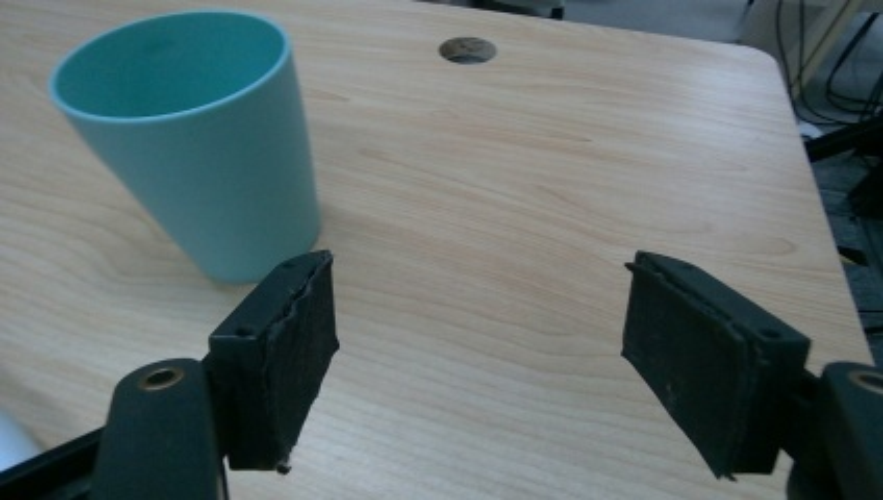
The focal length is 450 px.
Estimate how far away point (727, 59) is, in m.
0.376
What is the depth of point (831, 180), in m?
1.276
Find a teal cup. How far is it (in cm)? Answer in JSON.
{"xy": [175, 92], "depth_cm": 21.0}
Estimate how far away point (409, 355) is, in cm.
20.2
